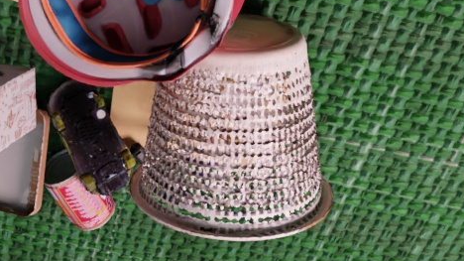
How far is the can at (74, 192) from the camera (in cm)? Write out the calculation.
Edges: (47, 159), (108, 220)
Real span across the line of sight ≈ 11.2 cm
Apparent span = sqrt((108 - 47)^2 + (220 - 159)^2) = 86 px
Focal length ≈ 910 px
Distance = focal length * real span / apparent span = 910 * 11.2 / 86 = 118.5 cm
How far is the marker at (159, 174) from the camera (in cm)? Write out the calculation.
Edges: (165, 143), (165, 207)
Real span across the line of sight ≈ 8.2 cm
Apparent span = 207 - 143 = 64 px
Distance = focal length * real span / apparent span = 910 * 8.2 / 64 = 116.6 cm
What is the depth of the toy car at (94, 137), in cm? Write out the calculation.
Edges: (54, 90), (126, 185)
Real span across the line of sight ≈ 14.6 cm
Apparent span = sqrt((126 - 54)^2 + (185 - 90)^2) = 119 px
Distance = focal length * real span / apparent span = 910 * 14.6 / 119 = 111.6 cm
